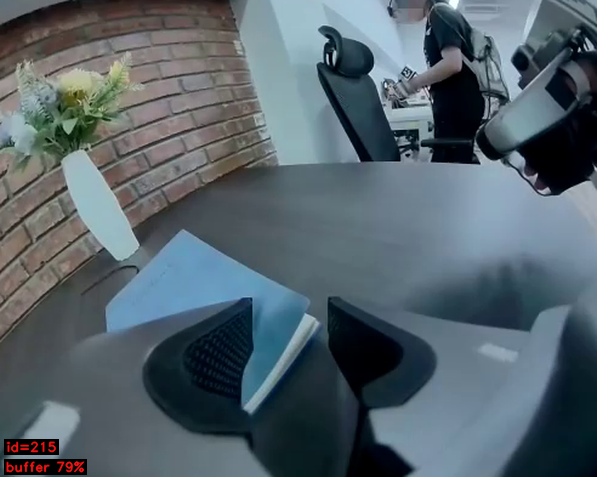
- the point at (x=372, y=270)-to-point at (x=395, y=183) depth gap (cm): 10.8
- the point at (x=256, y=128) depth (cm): 62.5
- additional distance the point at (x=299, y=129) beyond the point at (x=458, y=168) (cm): 36.0
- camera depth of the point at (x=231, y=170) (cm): 59.1
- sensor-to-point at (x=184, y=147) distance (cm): 44.4
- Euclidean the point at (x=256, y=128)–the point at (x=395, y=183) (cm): 59.4
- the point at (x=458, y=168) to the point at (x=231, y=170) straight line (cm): 62.8
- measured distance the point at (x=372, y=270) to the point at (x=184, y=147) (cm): 57.5
